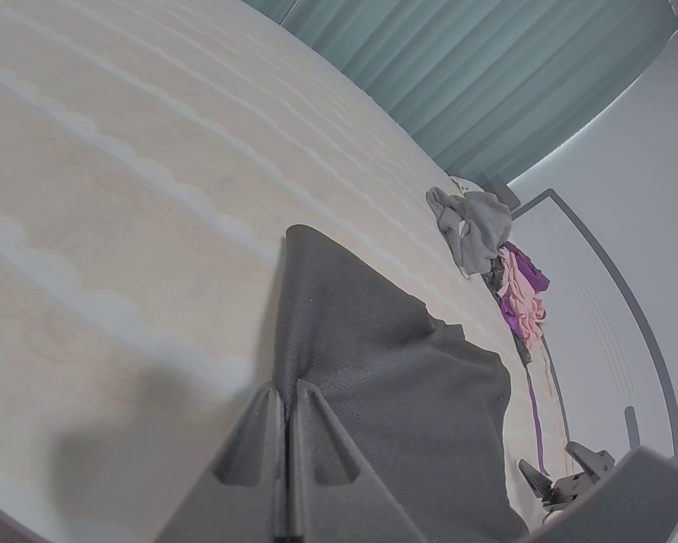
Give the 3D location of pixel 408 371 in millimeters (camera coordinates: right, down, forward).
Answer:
(48, 67, 167)

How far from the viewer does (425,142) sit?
4.851 ft

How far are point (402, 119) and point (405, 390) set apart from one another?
1590 mm

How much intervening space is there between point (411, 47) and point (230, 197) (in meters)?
1.540

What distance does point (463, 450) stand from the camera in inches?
7.03

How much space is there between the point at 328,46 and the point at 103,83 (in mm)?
1461

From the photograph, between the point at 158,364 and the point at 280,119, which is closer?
the point at 158,364

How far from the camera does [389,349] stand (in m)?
0.162

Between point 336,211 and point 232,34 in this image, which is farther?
point 232,34

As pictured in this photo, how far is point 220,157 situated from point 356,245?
13.0 cm

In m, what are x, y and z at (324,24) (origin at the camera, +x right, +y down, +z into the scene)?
(-0.013, -1.289, 1.002)

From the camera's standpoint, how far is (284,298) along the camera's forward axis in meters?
0.127

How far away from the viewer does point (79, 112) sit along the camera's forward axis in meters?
0.084

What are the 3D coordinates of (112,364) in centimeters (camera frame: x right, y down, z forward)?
(-7.7, 3.4, 6.5)

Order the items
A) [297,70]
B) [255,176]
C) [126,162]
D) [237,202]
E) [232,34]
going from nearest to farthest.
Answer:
[126,162] < [237,202] < [255,176] < [232,34] < [297,70]

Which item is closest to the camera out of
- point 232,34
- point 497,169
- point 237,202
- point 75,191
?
point 75,191

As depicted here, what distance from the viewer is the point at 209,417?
8.2 cm

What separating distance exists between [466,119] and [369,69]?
64.0 centimetres

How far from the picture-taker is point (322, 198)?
21.8 centimetres

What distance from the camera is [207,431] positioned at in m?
0.079

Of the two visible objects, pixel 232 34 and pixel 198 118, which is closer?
pixel 198 118

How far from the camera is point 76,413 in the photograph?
49 millimetres

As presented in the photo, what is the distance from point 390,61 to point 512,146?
3.076 feet
